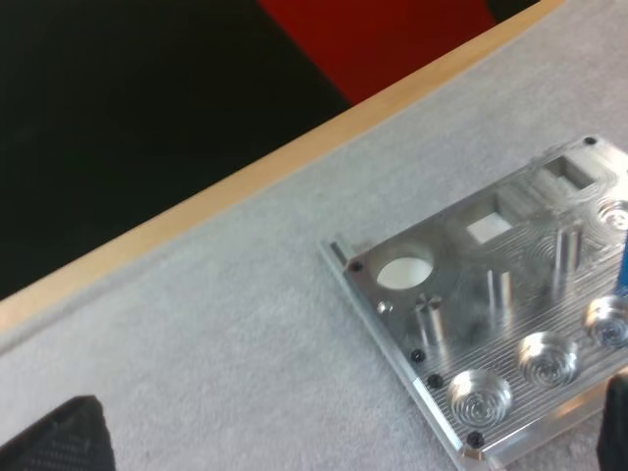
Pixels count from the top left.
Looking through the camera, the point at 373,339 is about 48.0 centimetres away.
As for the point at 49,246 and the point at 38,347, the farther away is the point at 49,246.
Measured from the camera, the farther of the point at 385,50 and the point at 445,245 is the point at 385,50.
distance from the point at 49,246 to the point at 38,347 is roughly 38.9 centimetres
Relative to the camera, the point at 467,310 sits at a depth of 41.3 centimetres.
